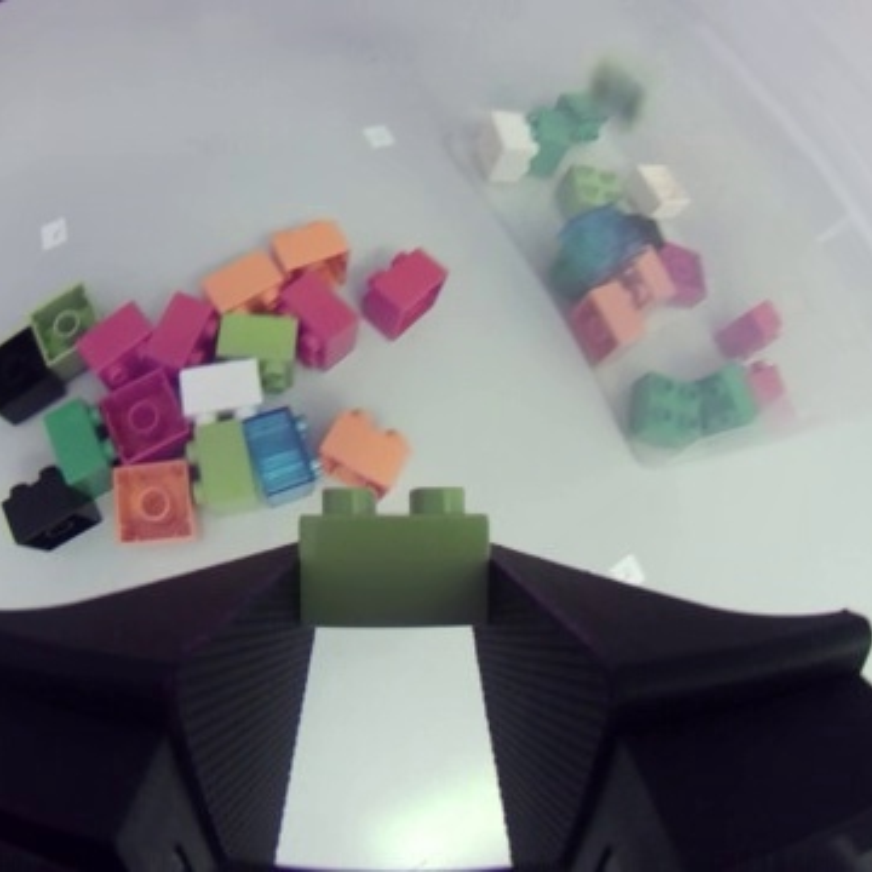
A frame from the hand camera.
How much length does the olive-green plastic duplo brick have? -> 1.3 inches
